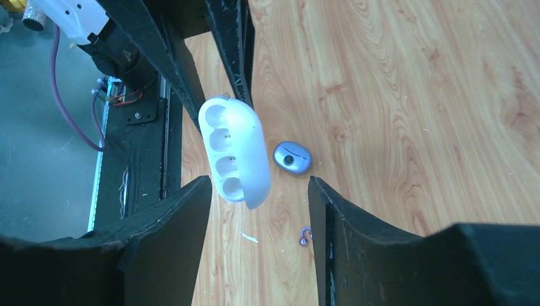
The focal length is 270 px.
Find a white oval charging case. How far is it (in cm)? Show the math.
Pixel: (229, 123)
Edge pixels: (223, 96), (251, 209)
Apparent size = sqrt((251 - 223)^2 + (209 - 96)^2) = 116 px
True size ≈ 6.5 cm
Distance from the camera = focal length * true size / apparent size = 270 * 6.5 / 116 = 15.1 cm
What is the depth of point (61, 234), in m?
0.466
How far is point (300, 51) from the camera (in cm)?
52.3
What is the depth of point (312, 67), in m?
0.507
